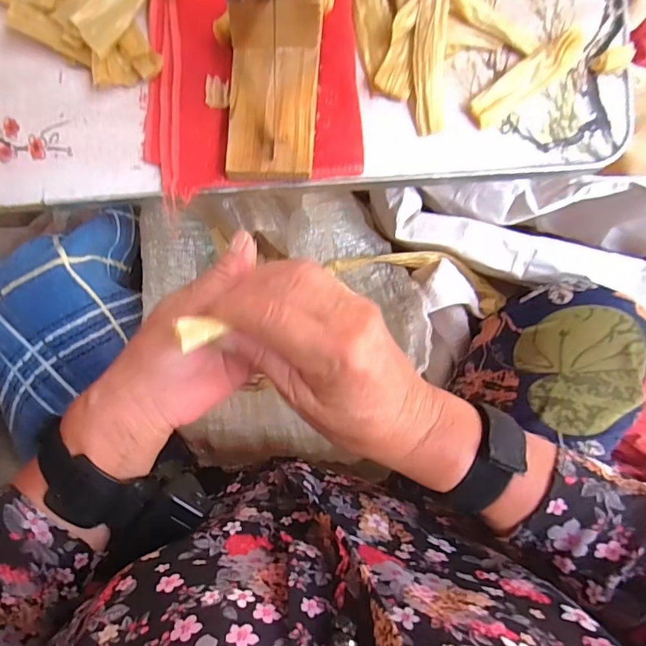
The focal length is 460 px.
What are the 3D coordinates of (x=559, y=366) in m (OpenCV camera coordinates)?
(0.167, 0.035, 0.362)

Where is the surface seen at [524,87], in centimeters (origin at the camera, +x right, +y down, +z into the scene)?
(13.6, -16.1, 37.0)

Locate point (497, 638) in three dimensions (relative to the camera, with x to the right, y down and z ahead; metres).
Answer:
(0.073, 0.134, 0.193)

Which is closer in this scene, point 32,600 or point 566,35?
point 32,600

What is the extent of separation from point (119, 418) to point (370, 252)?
328 millimetres

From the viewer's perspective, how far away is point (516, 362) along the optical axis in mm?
380

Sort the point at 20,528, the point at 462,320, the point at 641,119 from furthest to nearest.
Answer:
1. the point at 641,119
2. the point at 462,320
3. the point at 20,528

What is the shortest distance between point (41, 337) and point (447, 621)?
1.082 feet

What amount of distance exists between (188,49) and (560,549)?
41.0 cm

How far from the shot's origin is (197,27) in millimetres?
360

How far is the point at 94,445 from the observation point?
0.774ft

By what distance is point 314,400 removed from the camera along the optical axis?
0.762 feet

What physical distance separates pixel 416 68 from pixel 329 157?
85mm

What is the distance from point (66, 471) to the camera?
0.238 meters

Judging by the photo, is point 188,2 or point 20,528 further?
point 188,2

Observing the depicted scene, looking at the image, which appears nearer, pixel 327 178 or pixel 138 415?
pixel 138 415

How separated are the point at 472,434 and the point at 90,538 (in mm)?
227

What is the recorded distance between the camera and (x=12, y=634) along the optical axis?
0.215m

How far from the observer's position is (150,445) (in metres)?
0.259

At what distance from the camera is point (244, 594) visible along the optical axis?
19.1cm

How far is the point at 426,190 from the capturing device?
50.0cm

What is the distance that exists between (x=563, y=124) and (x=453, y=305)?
6.15 inches

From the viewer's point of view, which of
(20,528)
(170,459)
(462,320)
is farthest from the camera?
(462,320)
